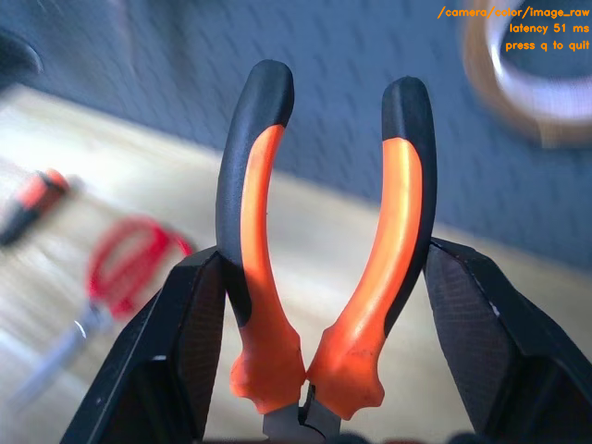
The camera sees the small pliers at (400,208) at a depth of 9.0 cm.
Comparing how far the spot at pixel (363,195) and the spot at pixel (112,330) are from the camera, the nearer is the spot at pixel (112,330).
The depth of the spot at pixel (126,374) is 6.0 cm.
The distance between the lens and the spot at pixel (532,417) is 6.4 cm.
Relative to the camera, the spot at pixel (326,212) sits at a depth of 35.0 cm.
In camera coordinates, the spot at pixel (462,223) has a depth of 30.3 cm.
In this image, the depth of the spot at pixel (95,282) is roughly 31.4 cm.
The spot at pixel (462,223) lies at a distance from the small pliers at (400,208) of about 24.3 cm.
